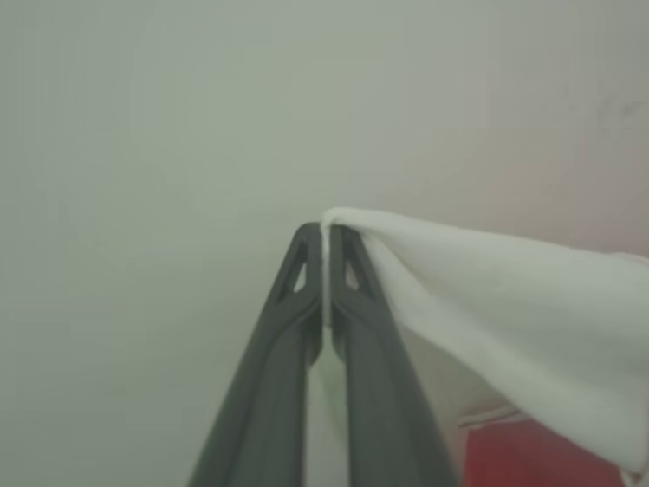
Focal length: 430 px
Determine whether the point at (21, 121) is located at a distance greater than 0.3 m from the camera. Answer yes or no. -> No.
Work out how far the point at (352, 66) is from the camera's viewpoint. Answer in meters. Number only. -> 0.194
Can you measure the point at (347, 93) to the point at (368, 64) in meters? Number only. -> 0.017
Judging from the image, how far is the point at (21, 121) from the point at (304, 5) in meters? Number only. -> 0.152
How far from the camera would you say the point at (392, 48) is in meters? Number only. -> 0.190
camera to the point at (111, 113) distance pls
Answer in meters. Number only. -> 0.211
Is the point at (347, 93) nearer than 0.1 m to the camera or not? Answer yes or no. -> No.
